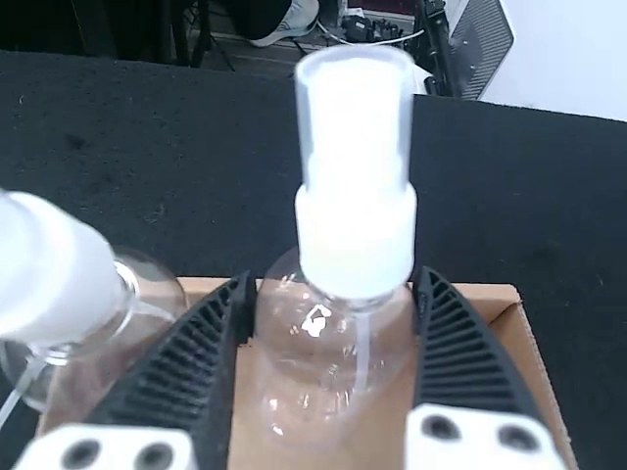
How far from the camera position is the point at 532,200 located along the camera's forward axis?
0.25 metres

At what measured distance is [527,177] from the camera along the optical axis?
257 millimetres

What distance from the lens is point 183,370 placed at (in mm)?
94

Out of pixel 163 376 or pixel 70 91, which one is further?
pixel 70 91

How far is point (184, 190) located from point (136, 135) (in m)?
0.04

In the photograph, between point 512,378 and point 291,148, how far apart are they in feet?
0.60

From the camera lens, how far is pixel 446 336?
0.341 feet

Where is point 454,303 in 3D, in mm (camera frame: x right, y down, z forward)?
(38, 19, 115)

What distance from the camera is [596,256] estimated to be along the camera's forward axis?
233 mm

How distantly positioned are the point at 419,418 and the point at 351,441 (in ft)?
0.37

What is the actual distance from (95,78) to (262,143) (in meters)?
0.10

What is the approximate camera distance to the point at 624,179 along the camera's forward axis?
26.4 centimetres

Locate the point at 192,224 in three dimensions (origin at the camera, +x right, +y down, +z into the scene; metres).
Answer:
(-0.055, -0.003, 0.214)

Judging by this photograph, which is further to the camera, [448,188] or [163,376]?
[448,188]

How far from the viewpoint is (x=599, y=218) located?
247 millimetres

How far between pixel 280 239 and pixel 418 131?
4.37 inches

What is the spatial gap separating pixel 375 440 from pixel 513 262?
112 millimetres

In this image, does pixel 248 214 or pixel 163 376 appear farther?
pixel 248 214

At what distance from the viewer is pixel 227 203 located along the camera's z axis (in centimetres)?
22.3

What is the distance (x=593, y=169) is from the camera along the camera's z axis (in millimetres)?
265

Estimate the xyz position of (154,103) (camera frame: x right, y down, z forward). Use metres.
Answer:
(-0.086, -0.071, 0.250)
